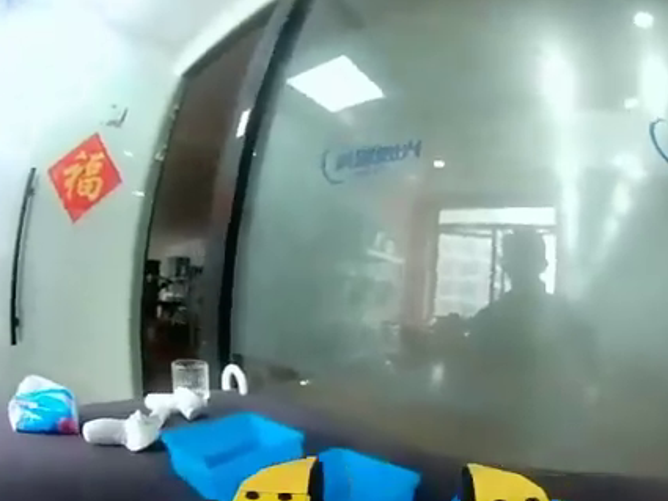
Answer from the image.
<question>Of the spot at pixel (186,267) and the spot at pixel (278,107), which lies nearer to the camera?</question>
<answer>the spot at pixel (278,107)</answer>
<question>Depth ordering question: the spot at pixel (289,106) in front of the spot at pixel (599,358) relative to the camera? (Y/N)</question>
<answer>N</answer>
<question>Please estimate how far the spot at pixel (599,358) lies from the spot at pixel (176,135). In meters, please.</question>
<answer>1.852 meters</answer>
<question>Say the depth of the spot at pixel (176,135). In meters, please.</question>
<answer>1.532 meters</answer>
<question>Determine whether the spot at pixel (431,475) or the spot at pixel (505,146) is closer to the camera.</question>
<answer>the spot at pixel (431,475)</answer>
